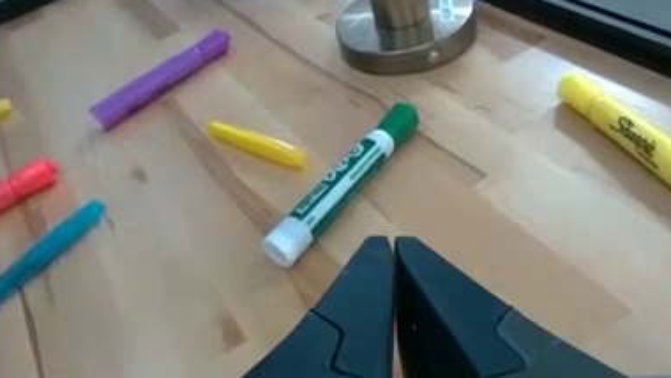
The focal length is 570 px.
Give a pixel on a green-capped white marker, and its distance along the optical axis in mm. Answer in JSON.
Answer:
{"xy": [341, 186], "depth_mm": 296}

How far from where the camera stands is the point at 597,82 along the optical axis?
0.335m

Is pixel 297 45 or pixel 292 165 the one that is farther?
pixel 297 45

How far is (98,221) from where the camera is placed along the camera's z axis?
1.106 feet

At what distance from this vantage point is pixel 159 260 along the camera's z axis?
30.7 centimetres

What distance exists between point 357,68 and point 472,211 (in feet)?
0.501

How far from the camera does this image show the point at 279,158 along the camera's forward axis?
0.337 metres

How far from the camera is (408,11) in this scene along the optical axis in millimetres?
380

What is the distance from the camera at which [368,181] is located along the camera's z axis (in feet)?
1.028

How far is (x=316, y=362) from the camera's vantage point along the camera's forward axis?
62 mm

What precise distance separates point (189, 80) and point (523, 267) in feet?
0.945

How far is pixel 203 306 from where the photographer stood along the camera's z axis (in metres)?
0.279

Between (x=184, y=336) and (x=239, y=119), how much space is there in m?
0.163

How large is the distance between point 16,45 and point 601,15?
0.516 metres

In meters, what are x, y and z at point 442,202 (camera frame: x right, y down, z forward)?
(0.055, 0.007, 0.294)

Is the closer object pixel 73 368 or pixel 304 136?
pixel 73 368

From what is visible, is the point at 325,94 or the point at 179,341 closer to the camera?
the point at 179,341

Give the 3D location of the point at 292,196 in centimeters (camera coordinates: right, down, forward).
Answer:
(-2.4, 0.4, 32.0)
